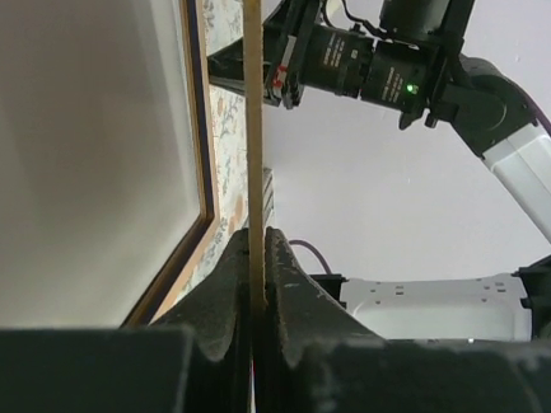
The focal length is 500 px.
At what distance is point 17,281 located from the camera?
0.825ft

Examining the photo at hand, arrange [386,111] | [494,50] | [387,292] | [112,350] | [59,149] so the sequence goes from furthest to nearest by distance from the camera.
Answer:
[386,111], [494,50], [387,292], [59,149], [112,350]

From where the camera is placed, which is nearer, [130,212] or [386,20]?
[130,212]

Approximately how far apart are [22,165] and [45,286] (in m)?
0.070

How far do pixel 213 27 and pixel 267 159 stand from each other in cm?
35.3

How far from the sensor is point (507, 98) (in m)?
0.413

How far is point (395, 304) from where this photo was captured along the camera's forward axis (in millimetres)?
547

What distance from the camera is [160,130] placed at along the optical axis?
15.98 inches

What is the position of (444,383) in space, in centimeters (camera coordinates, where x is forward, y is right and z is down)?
(3.2, 1.1, 1.1)

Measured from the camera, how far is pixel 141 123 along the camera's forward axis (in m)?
0.373

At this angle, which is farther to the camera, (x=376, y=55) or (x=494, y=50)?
(x=494, y=50)

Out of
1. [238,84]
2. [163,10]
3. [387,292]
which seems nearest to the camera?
[163,10]

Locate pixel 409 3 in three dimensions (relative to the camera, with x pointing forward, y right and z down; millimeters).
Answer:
(403, 110, -168)

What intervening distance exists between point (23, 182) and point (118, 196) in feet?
0.327

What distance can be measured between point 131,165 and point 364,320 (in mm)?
319

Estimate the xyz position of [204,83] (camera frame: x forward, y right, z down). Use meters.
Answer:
(0.466, -0.068, -0.117)

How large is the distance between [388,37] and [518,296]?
0.298 m

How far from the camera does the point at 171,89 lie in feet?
1.377

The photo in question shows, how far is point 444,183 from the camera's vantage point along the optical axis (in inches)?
31.68

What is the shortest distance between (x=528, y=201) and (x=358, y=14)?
37.5 centimetres

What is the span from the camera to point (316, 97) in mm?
763

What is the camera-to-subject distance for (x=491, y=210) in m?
0.813

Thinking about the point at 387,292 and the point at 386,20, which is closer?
the point at 386,20
